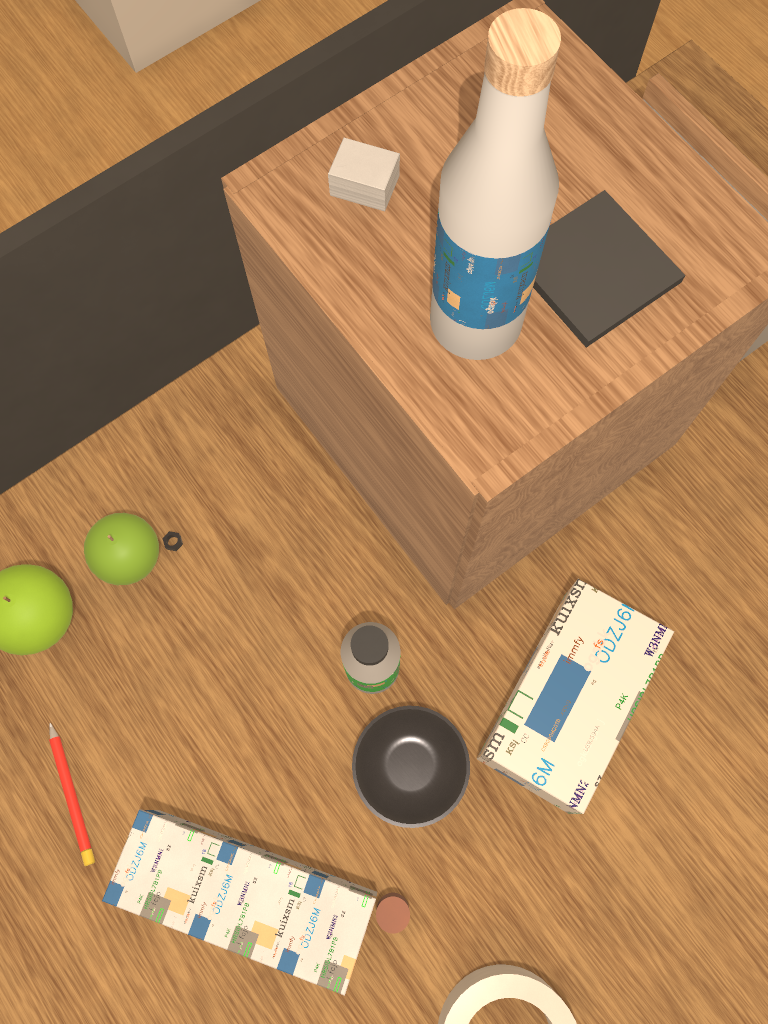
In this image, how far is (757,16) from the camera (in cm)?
190.6

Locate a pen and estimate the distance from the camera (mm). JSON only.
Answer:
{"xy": [71, 798], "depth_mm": 811}

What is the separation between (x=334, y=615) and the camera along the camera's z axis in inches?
34.14

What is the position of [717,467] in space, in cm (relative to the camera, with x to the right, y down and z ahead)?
(32.3, -4.3, 90.9)

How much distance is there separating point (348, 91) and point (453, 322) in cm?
40.9

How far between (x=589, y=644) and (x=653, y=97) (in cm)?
51.5

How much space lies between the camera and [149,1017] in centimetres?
76.7

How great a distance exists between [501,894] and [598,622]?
9.61 inches

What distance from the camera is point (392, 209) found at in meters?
0.632

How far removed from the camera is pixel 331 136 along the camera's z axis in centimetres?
65.1

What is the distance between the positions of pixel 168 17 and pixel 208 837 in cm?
164.1

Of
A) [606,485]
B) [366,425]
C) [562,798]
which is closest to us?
[366,425]

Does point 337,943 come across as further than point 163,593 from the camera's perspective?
No

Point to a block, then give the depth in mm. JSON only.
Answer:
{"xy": [364, 174], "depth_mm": 613}

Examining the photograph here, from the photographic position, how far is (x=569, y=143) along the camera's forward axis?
648 mm

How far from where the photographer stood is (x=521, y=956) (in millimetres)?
778

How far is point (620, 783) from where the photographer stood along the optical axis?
820mm

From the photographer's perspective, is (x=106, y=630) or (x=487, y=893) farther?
(x=106, y=630)

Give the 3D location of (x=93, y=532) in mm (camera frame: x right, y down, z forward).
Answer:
(-259, 18, 836)
